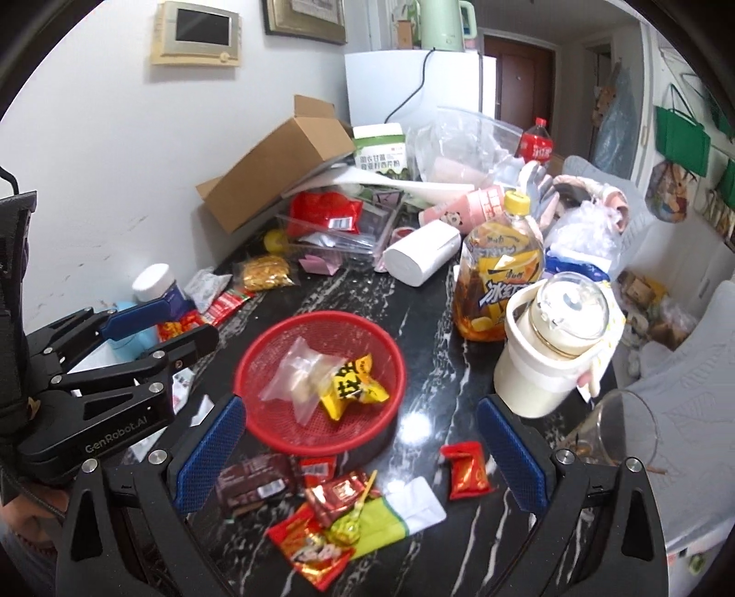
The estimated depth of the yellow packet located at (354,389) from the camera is 284mm.
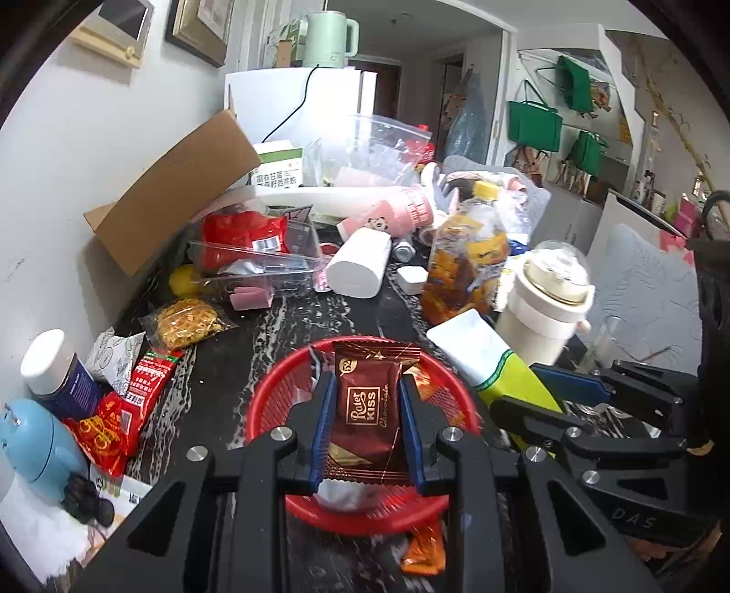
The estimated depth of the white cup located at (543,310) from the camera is 235mm.
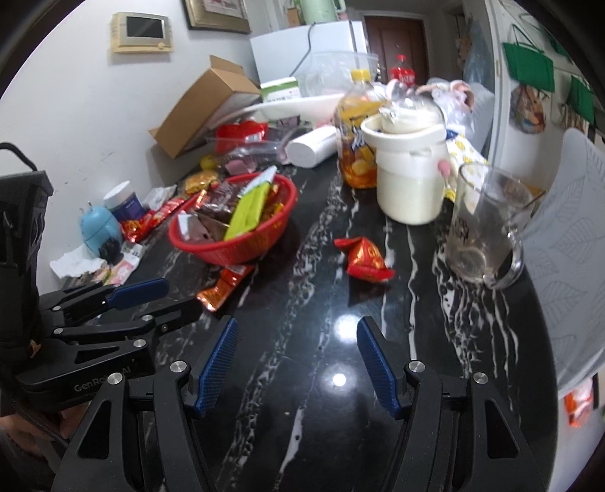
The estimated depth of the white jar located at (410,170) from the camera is 222mm.
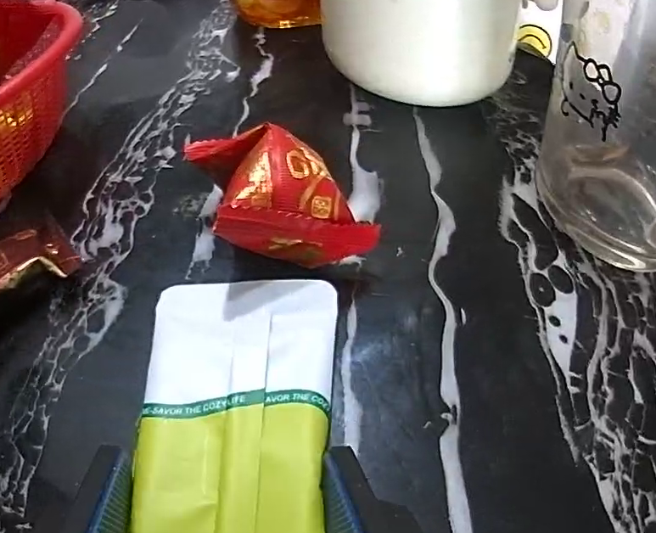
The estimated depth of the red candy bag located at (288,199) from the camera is 148mm.
